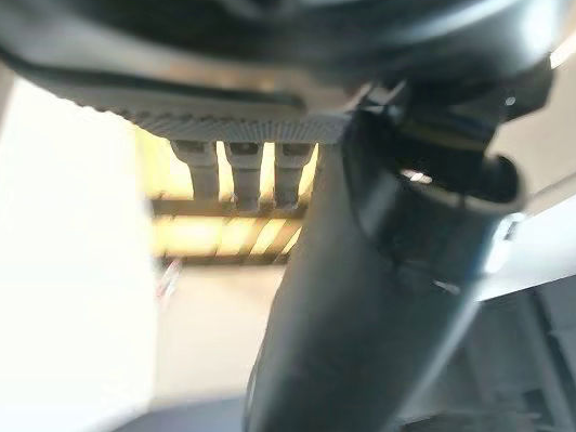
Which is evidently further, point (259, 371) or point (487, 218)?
point (259, 371)

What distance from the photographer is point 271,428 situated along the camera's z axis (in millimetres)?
88

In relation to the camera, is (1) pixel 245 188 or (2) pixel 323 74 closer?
(2) pixel 323 74

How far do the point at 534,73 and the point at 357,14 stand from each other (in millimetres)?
29

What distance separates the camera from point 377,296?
61mm

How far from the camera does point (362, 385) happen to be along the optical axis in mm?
72

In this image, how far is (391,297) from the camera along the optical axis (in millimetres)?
60

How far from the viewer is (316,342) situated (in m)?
0.071

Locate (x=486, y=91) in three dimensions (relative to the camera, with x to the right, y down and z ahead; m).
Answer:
(0.031, -0.019, 0.053)

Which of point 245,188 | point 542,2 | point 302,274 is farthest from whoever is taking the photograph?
point 245,188

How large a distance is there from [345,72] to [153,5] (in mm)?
28

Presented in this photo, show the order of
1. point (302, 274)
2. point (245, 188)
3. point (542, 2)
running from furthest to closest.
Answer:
1. point (245, 188)
2. point (302, 274)
3. point (542, 2)

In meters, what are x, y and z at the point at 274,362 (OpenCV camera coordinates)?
(-0.003, 0.038, 0.083)

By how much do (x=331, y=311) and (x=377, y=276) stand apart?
0.045 feet

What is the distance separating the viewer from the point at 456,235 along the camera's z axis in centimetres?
5.3

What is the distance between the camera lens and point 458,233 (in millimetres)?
53

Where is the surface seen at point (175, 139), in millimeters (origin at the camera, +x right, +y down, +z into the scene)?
(-28, -19, 85)

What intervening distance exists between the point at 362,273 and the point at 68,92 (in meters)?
0.059

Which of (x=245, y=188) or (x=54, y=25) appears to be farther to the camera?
(x=245, y=188)

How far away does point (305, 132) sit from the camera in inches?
2.74

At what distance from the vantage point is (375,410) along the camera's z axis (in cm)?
7.5
